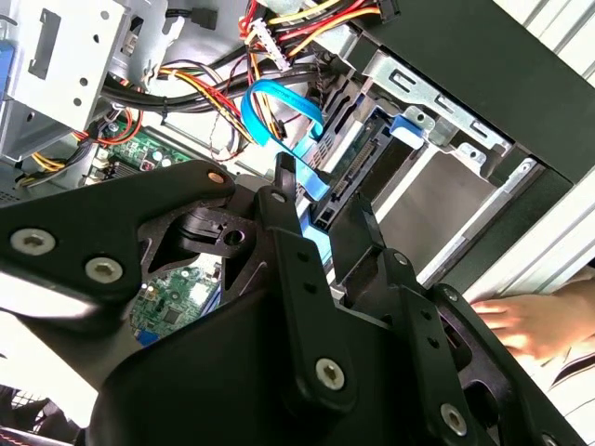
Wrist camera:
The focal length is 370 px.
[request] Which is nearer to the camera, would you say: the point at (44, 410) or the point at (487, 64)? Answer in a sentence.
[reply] Comparing how far the point at (44, 410) and the point at (487, 64) are from the camera, the nearer is the point at (487, 64).
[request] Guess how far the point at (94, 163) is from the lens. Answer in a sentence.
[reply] The point at (94, 163) lies at roughly 12.1 in from the camera.
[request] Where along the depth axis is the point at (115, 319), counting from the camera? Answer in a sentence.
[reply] The camera depth at the point at (115, 319) is 2.6 in.
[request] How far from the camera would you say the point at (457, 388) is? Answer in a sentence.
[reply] The estimated depth of the point at (457, 388) from the camera is 3.1 in.
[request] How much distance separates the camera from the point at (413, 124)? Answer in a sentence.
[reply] The range from the camera to the point at (413, 124) is 7.0 in.
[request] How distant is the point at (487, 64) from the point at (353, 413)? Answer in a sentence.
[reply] Measured in 3D, the distance from the point at (353, 413) to the point at (487, 64) is 5.8 in.
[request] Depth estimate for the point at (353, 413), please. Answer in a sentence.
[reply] The range from the camera to the point at (353, 413) is 2.7 in.
